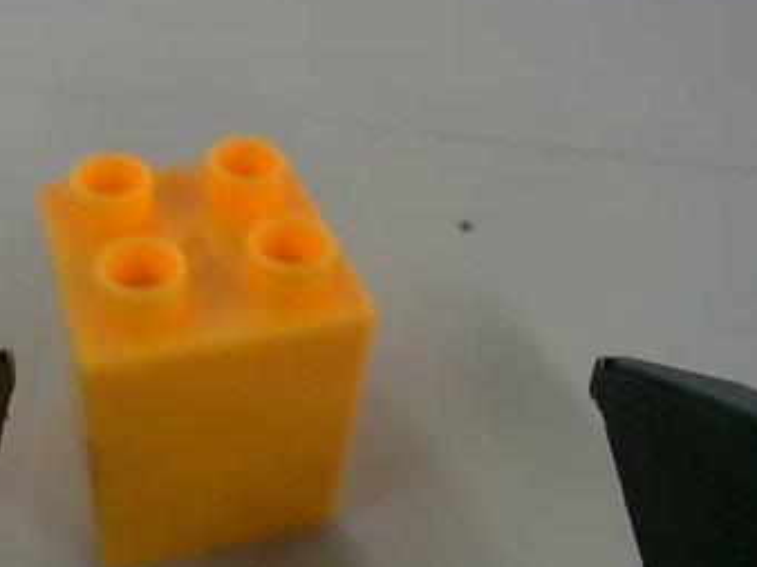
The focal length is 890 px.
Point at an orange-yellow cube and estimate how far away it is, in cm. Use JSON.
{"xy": [209, 339], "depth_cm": 9.7}
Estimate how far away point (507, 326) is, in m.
0.151
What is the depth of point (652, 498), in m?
0.091
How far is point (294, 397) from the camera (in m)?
0.106
